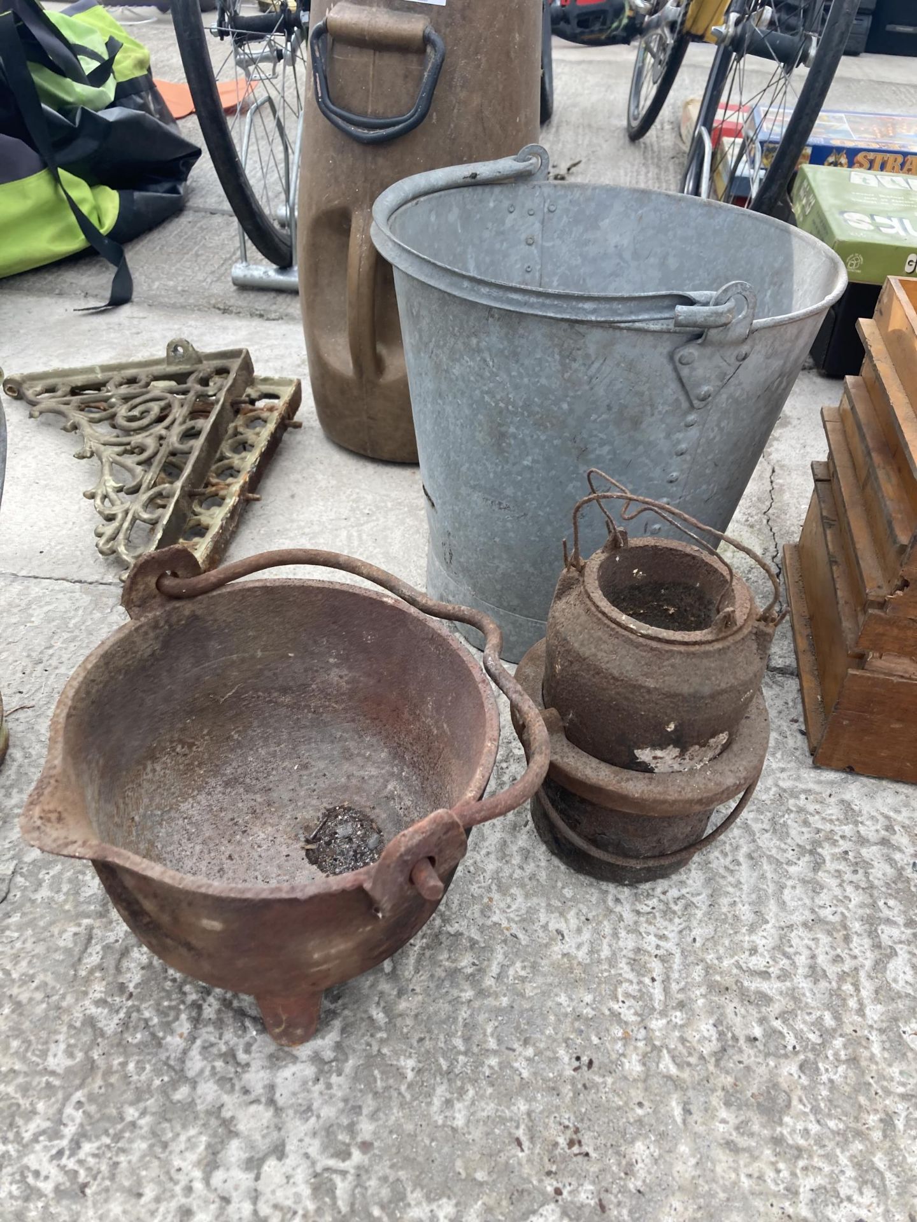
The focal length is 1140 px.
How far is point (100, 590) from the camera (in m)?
0.911
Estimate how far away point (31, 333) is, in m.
1.285
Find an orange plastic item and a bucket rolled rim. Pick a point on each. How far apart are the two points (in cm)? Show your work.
Orange plastic item: at (187, 103), depth ≈ 198.9 cm
Bucket rolled rim: at (568, 301), depth ≈ 64.2 cm
Gap across the image ≈ 88.8 cm
Depth gap = 198.9 - 64.2 = 134.7 cm
Distance = sqrt(gap across the image^2 + depth gap^2) = sqrt(88.8^2 + 134.7^2) = 161.3 cm
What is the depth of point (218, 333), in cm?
131.5
